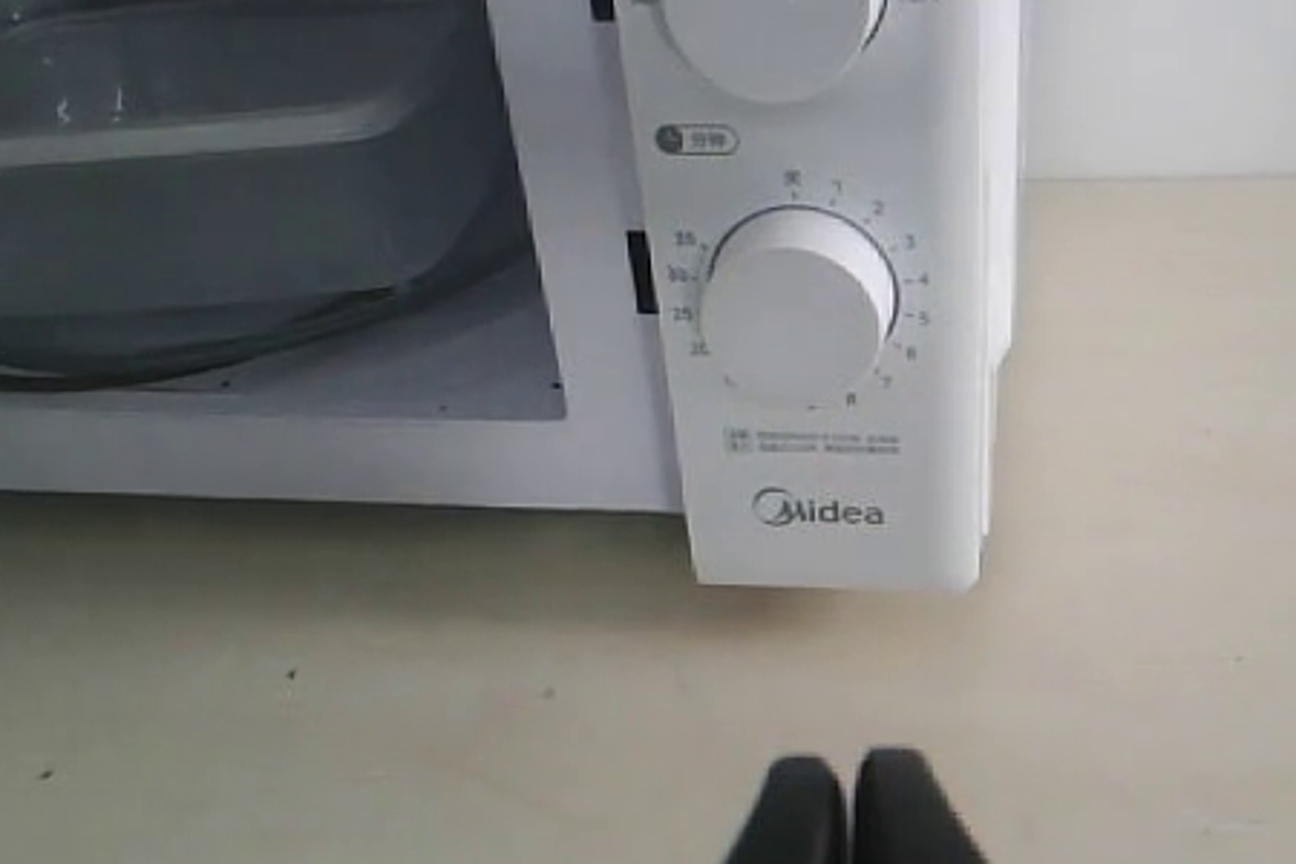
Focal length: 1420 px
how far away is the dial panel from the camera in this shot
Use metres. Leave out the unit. 0.322
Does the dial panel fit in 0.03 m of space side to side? no
